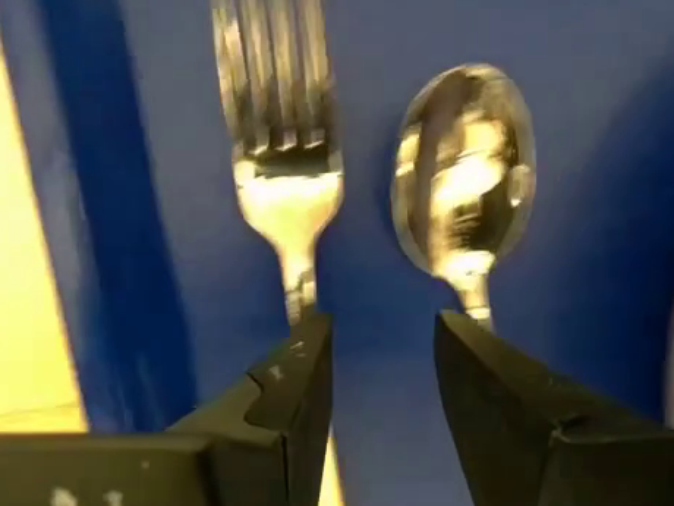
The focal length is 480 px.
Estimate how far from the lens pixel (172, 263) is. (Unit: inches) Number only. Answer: 4.9
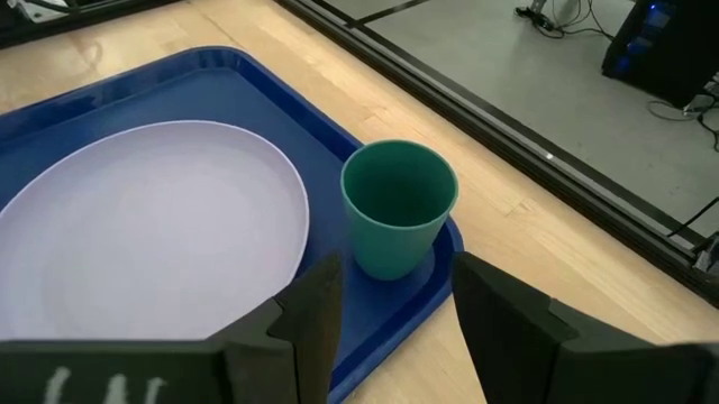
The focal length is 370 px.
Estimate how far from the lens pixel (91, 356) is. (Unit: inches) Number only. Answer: 1.3
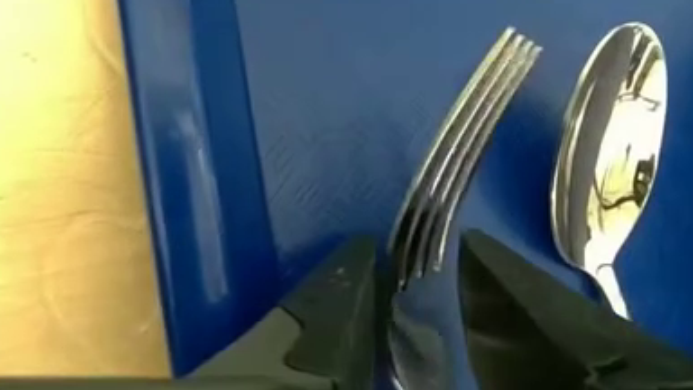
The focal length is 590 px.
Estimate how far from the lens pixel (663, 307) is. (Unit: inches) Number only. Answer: 5.6
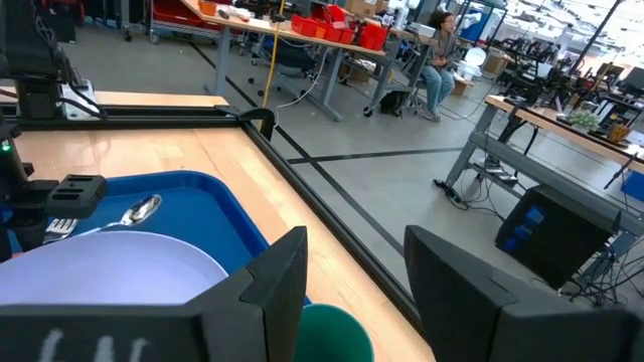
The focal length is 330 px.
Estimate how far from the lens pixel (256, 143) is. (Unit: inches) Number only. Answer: 27.9
